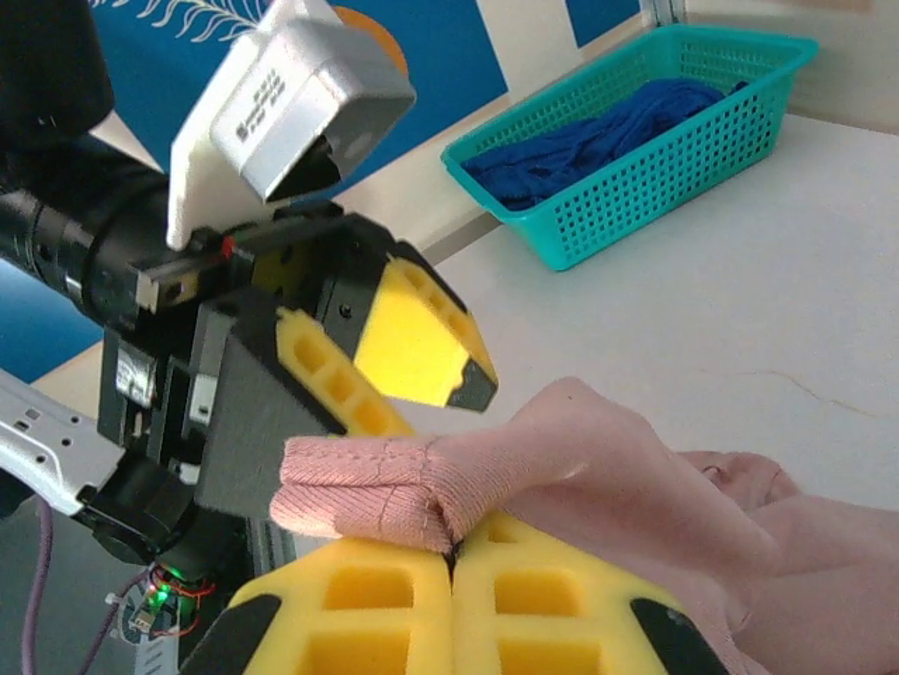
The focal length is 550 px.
- i wonder if the basket is wider than 20 cm
Reply YES or NO.
= YES
- Which is nearer to us in this shot, the basket or the garment at x=526, y=172?
= basket
- What's the camera's distance to the pink cloth in centimeters? Just the number.
= 27
